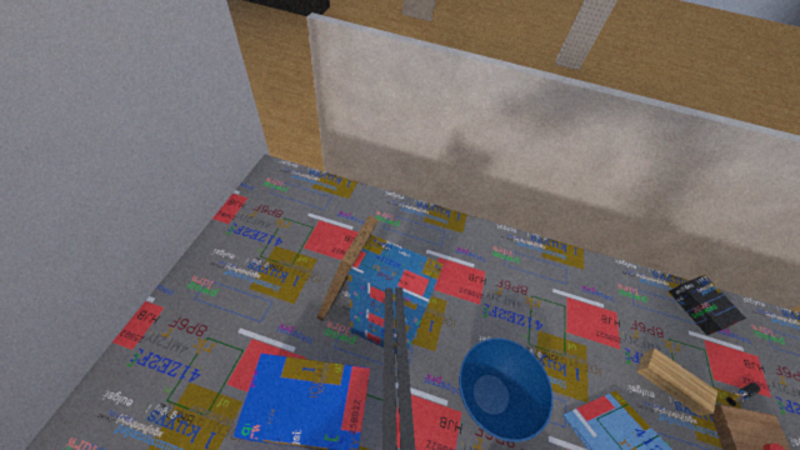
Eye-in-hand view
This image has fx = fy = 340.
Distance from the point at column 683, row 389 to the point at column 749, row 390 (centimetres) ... 9.4
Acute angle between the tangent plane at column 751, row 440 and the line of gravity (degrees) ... 90
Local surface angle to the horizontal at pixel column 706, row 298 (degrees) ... 0
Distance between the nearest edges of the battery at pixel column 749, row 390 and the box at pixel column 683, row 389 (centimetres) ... 2.4
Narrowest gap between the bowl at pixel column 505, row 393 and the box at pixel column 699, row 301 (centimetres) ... 26.2
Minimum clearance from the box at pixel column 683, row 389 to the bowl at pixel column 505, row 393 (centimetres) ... 14.2
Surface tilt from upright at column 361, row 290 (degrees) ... 0
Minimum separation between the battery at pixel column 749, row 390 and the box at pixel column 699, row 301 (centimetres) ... 6.1
